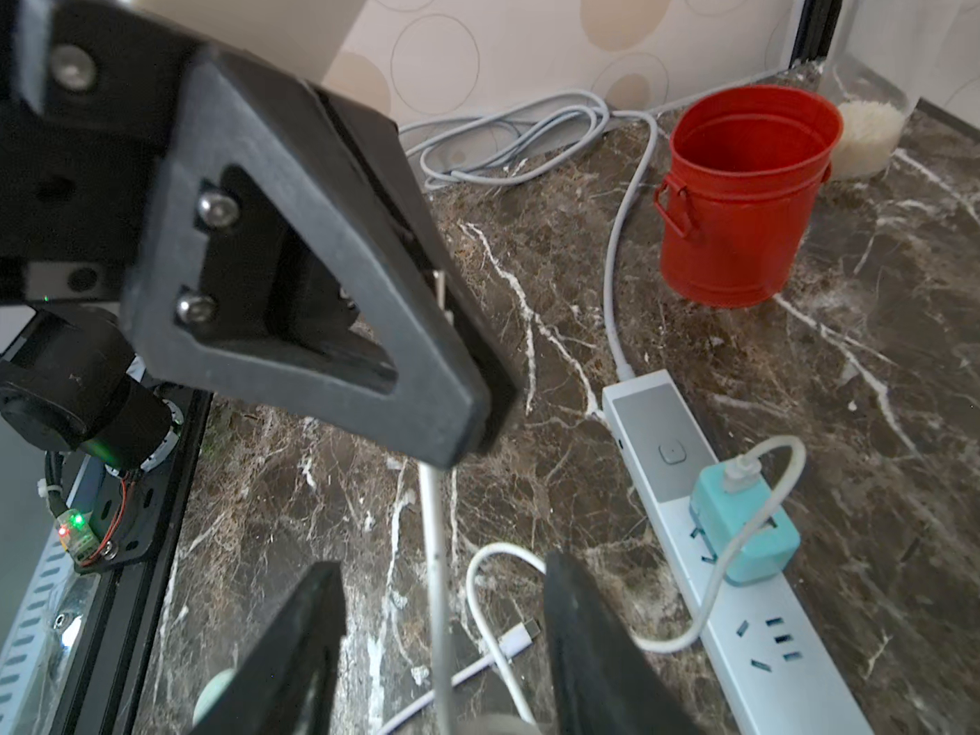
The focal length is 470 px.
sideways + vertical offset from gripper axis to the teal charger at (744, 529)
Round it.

Move the gripper 0.12 m to the right and 0.07 m down.

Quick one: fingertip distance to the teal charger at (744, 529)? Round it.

Distance is 0.16 m.

